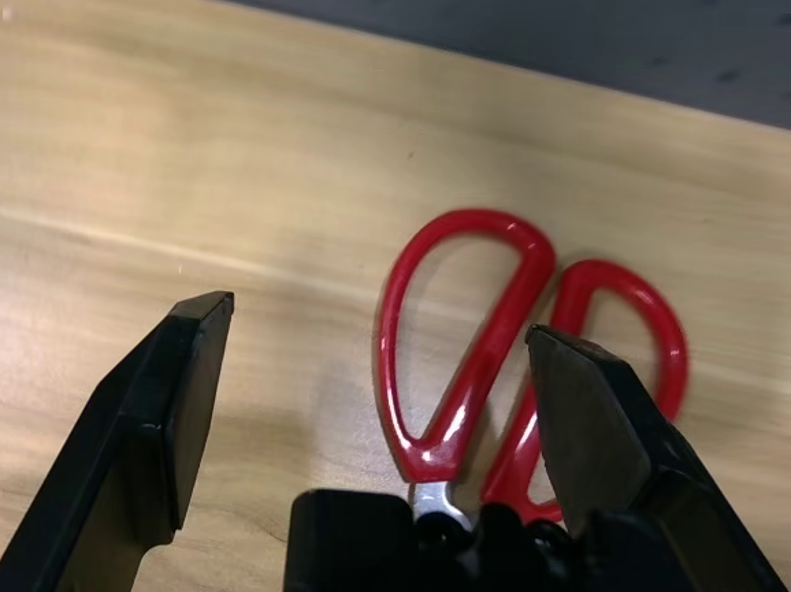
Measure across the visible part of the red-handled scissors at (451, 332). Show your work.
Actual span: about 8.2 cm
Edges: (405, 479), (491, 211)
Span in pixels = sqrt((491 - 405)^2 + (479 - 211)^2) = 281 px
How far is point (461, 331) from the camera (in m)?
0.16
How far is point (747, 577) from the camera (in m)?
0.06
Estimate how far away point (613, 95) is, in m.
0.18
